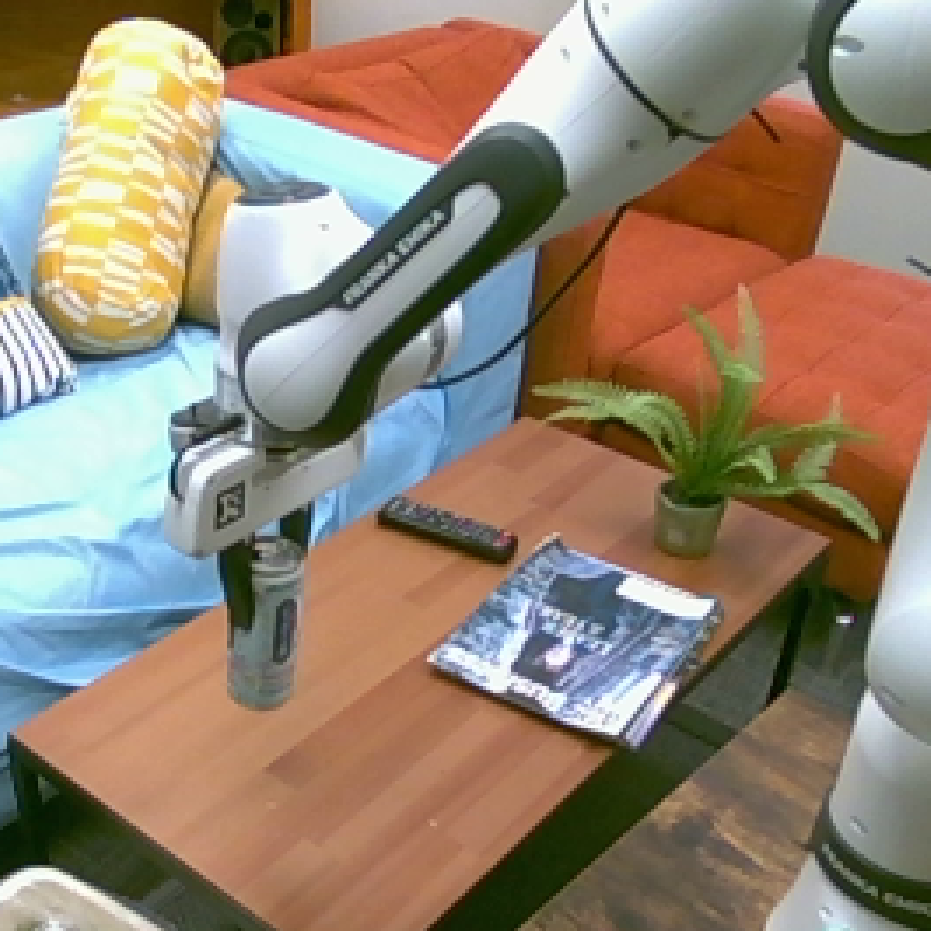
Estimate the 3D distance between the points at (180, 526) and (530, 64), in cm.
40.7
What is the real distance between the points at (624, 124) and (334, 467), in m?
0.416
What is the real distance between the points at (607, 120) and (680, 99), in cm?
3.9
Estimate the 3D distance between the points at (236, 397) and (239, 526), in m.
0.099
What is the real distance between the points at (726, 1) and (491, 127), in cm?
13.3
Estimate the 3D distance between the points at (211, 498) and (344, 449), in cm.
15.0
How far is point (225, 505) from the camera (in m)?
1.019
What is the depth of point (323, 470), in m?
1.095
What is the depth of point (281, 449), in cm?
103.1
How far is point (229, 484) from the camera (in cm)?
101.6
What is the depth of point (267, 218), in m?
0.932
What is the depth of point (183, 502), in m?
1.005
